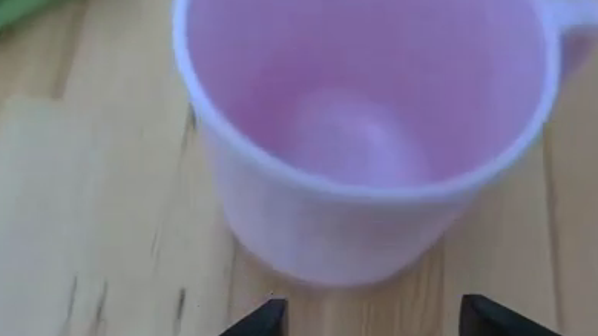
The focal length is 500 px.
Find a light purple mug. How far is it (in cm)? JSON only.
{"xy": [374, 60], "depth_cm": 17.0}
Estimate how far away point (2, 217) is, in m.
0.176
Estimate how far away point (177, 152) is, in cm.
19.2
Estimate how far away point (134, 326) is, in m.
0.169
